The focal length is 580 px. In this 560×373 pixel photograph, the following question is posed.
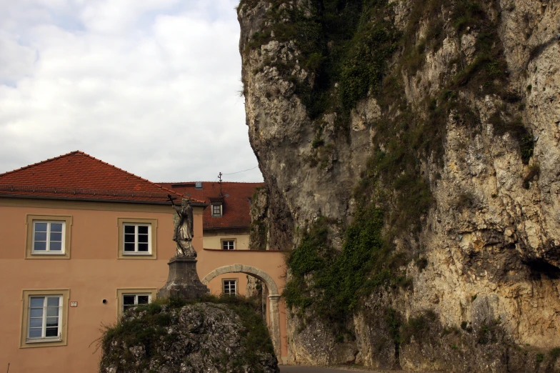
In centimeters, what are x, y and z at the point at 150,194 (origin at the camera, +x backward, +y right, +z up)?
(-2170, -489, -31)

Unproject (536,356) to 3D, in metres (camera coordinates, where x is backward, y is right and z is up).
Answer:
(-14.68, 6.54, -4.34)

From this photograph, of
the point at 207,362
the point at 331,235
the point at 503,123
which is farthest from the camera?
the point at 331,235

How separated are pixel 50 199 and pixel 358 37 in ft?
47.9

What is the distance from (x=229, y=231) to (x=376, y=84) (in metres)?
16.9

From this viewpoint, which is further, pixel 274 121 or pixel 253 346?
pixel 274 121

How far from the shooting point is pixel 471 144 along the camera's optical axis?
1736 centimetres

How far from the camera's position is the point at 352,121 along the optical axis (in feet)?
82.2

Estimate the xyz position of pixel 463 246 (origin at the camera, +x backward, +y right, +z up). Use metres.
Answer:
(-17.19, 5.49, -1.78)

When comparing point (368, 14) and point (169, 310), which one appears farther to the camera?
point (368, 14)

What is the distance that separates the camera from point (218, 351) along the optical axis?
1349cm

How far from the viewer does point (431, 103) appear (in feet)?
63.4

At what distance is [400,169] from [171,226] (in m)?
8.83

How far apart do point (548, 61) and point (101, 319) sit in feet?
53.0

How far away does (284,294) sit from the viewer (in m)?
24.7

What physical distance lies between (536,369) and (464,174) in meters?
5.83

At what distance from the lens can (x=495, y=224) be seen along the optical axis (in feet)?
53.8

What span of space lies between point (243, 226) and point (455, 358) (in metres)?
22.0

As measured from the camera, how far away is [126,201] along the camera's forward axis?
21.2m

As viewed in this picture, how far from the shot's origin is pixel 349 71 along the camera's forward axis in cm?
2512

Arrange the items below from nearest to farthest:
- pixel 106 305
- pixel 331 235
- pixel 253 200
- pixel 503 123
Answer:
pixel 503 123, pixel 106 305, pixel 331 235, pixel 253 200

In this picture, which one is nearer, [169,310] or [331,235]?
[169,310]

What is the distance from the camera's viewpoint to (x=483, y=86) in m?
17.1
